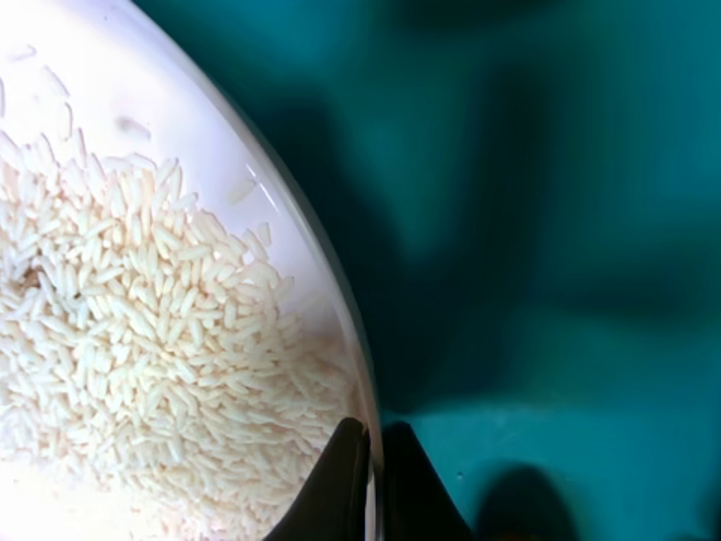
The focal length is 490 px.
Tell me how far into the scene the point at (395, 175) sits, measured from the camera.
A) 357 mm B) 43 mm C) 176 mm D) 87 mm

D)

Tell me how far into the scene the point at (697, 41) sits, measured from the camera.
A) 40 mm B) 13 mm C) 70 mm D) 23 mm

C)

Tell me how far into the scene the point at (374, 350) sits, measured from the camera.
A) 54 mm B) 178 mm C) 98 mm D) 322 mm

C)

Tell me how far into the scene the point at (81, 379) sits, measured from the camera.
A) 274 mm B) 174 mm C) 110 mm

C)

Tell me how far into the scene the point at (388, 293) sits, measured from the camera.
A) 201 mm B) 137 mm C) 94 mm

C)

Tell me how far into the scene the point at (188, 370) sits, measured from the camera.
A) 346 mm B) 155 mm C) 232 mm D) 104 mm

D)

